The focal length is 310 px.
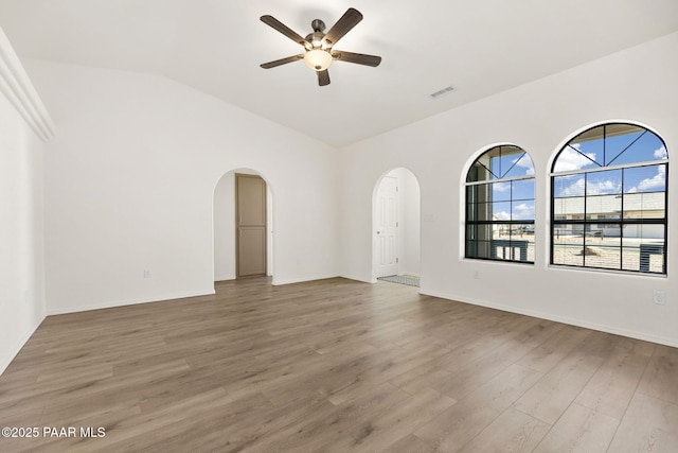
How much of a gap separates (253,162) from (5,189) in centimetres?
341

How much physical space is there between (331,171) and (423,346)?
461cm

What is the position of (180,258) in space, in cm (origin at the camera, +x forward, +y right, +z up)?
(500, -255, -51)

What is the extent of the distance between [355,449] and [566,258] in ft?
11.8

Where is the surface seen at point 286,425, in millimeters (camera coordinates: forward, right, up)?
(1837, -310, -1178)

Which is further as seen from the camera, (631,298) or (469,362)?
(631,298)

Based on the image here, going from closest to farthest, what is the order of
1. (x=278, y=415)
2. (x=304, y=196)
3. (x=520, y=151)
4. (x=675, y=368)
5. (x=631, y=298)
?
(x=278, y=415)
(x=675, y=368)
(x=631, y=298)
(x=520, y=151)
(x=304, y=196)

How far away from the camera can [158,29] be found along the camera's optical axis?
3676 millimetres

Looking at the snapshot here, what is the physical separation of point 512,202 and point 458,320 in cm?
187

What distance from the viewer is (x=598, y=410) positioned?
6.53 ft

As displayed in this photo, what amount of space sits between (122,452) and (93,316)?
3.14 m

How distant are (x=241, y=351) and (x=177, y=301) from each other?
2405 millimetres

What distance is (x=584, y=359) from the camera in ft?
8.93

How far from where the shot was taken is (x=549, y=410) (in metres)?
1.99

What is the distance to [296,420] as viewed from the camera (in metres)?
1.88

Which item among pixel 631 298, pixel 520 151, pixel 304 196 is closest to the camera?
pixel 631 298

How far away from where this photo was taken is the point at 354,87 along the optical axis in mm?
4434

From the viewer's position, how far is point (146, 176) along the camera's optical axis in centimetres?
471

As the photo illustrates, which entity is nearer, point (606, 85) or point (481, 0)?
point (481, 0)

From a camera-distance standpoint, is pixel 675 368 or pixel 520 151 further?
pixel 520 151

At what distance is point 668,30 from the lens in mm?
2934

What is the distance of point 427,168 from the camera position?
511 cm

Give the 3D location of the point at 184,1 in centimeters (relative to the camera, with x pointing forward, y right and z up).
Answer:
(322, -160, 233)
